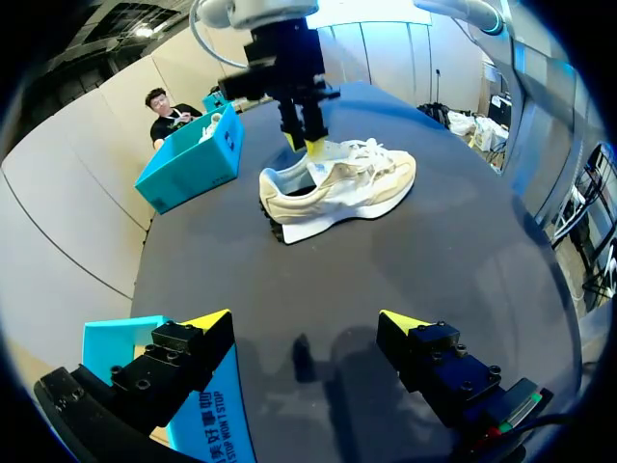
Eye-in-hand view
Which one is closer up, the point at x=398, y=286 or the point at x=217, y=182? The point at x=398, y=286.
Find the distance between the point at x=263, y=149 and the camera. About 0.572 m.
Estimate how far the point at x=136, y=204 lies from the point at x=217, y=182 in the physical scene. About 1.986 m.
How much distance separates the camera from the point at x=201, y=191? About 0.515 m.
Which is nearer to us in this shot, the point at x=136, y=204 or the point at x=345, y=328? The point at x=345, y=328.
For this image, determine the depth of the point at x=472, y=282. About 0.225 m.
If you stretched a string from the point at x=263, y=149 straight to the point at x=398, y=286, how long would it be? About 0.528 m.
